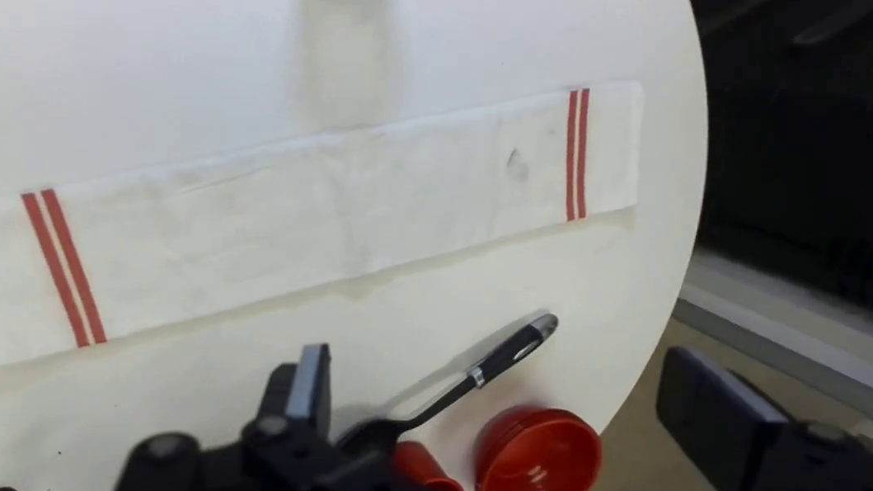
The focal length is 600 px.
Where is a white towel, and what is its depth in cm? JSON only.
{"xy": [94, 261], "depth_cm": 50.8}
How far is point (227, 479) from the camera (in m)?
0.109
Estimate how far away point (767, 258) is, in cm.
100.6
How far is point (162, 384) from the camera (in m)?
0.571
